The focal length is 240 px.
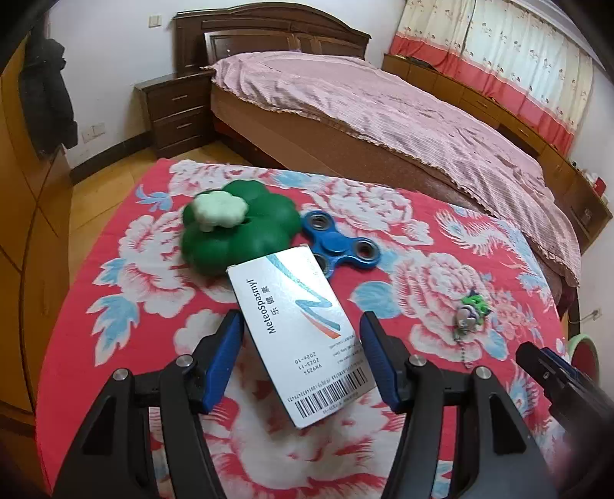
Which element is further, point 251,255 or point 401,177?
point 401,177

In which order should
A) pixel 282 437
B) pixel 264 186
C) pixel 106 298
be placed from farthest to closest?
pixel 264 186 > pixel 106 298 > pixel 282 437

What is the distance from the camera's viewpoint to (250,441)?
0.316 ft

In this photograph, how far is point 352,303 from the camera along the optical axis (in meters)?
0.160

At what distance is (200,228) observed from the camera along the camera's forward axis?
0.147 metres

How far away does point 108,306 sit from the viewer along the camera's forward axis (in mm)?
128

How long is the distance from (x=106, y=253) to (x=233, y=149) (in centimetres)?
129.5

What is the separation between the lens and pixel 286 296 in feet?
0.374

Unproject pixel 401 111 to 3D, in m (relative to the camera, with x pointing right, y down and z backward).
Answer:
(0.412, -0.607, -0.809)

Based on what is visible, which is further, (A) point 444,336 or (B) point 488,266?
(B) point 488,266

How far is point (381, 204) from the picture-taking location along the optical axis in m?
0.236

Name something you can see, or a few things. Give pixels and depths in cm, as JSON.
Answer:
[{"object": "white cardboard medicine box", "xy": [297, 334], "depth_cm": 10.6}]

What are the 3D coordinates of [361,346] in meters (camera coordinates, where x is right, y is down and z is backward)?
(0.029, 0.046, -0.109)

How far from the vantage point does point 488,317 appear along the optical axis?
0.533 feet

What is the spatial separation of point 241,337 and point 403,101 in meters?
1.342

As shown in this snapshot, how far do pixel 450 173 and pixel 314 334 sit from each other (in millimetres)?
635

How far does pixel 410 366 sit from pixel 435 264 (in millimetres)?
151

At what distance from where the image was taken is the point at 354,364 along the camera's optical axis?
0.104 metres
